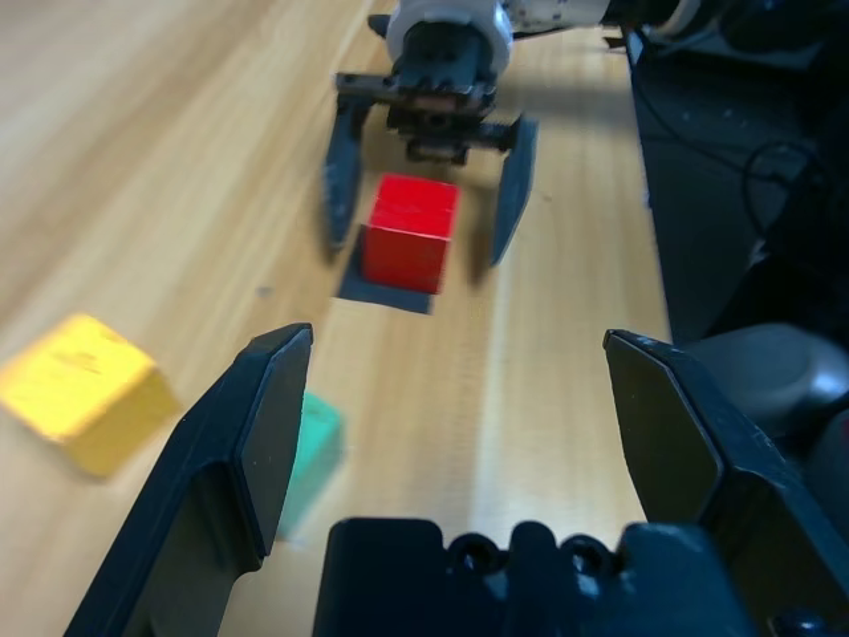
- Guess how far the green block near (320,438) is from the lens. In cm, please. A rough figure will do.
- 18 cm.
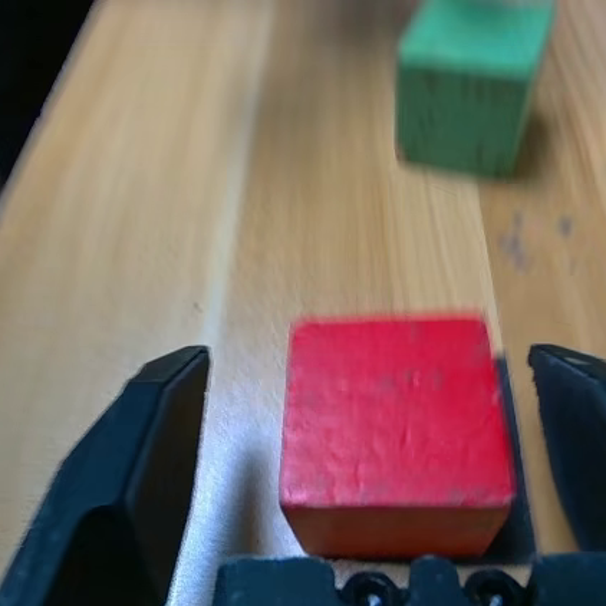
- Guess how far the green block near (470,53) is from the lens. In cm, please. A rough figure will do.
- 17 cm.
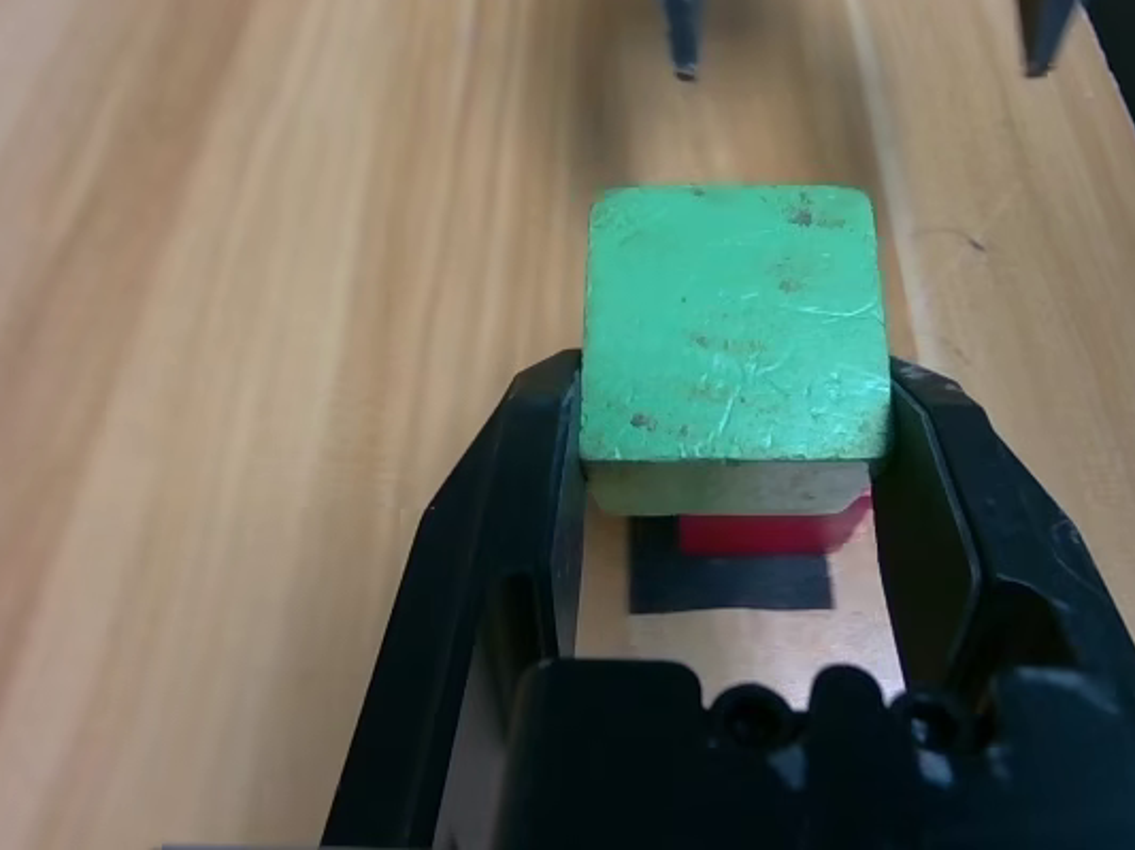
- Guess how far the green block is from the lens. In cm, please. A rough figure will do.
- 11 cm.
